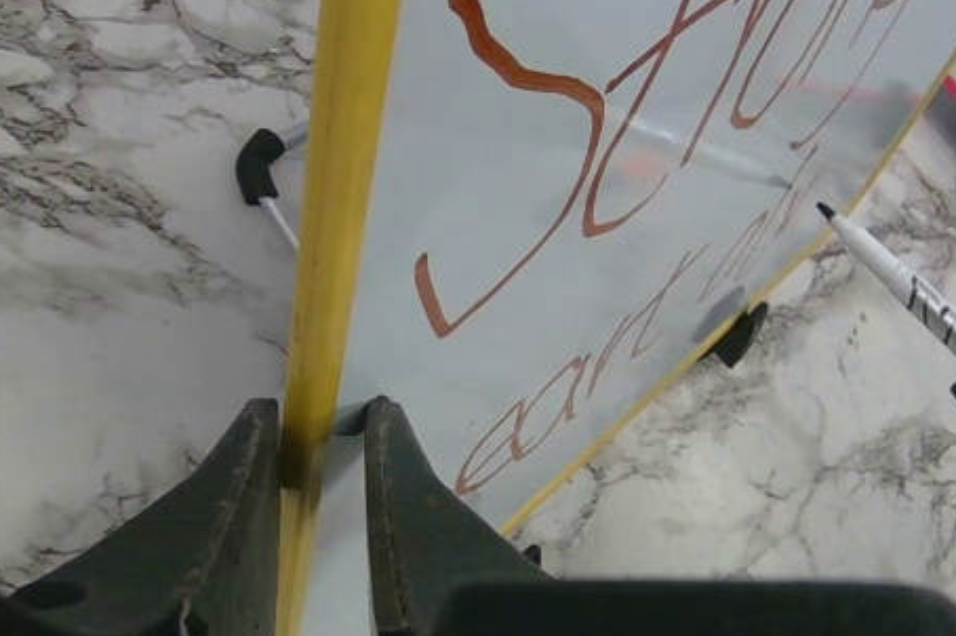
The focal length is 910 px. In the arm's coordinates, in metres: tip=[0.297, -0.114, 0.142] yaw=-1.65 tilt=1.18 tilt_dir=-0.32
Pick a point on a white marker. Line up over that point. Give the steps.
White marker: at (921, 300)
Going straight down, the gripper lands at: (107, 470)
Gap right in the picture ~ 0.224 m
Gap up in the picture ~ 0.055 m
Picture right, in the arm's axes = (cos(yaw), sin(yaw)) = (cos(-1.65), sin(-1.65)) = (-0.079, -0.997)
Picture up, in the arm's axes = (-sin(yaw), cos(yaw)) = (0.997, -0.079)
Move = gap right * picture right + gap up * picture up = 0.224 * (-0.079, -0.997) + 0.055 * (0.997, -0.079) = (0.037, -0.228) m
Target = tip + move = (0.297, -0.114) + (0.037, -0.228) = (0.334, -0.342) m
Length of the move = sqrt(0.037**2 + (-0.228)**2) = 0.231 m
Lined up before the move (within 0.02 m)? 0.231 >= 0.02, so no
